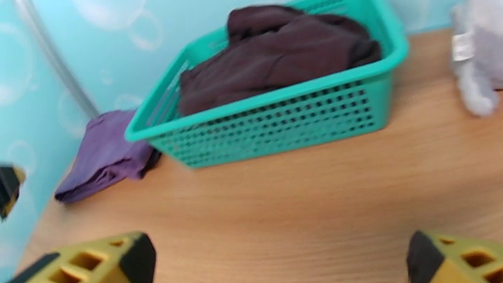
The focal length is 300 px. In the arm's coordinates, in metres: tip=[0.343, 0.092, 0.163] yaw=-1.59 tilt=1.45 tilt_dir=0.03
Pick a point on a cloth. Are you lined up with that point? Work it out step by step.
Cloth: pixel (281, 47)
Spot straight below the gripper: below the picture
Gap right in the picture ≈ -0.015 m
Gap up in the picture ≈ 0.251 m
Picture right, in the arm's axes = (cos(yaw), sin(yaw)) = (cos(-1.59), sin(-1.59)) = (-0.019, -1.000)
Picture up, in the arm's axes = (-sin(yaw), cos(yaw)) = (1.000, -0.019)
Move = gap right × picture right + gap up × picture up = -0.015 × (-0.019, -1.000) + 0.251 × (1.000, -0.019) = (0.251, 0.010) m
New position = tip + move = (0.343, 0.092) + (0.251, 0.010) = (0.594, 0.102) m
Length of the move = √(0.251² + 0.010²) = 0.251 m
Lined up (within 0.02 m)? 0.251 ≥ 0.02, so no
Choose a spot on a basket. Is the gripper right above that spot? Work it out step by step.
Basket: pixel (341, 104)
Spot straight below the gripper: below the picture
Gap right in the picture ≈ 0.027 m
Gap up in the picture ≈ 0.186 m
Picture right, in the arm's axes = (cos(yaw), sin(yaw)) = (cos(-1.59), sin(-1.59)) = (-0.019, -1.000)
Picture up, in the arm's axes = (-sin(yaw), cos(yaw)) = (1.000, -0.019)
Move = gap right × picture right + gap up × picture up = 0.027 × (-0.019, -1.000) + 0.186 × (1.000, -0.019) = (0.185, -0.031) m
New position = tip + move = (0.343, 0.092) + (0.185, -0.031) = (0.528, 0.061) m
Length of the move = √(0.185² + (-0.031)²) = 0.188 m
Lined up (within 0.02 m)? 0.188 ≥ 0.02, so no
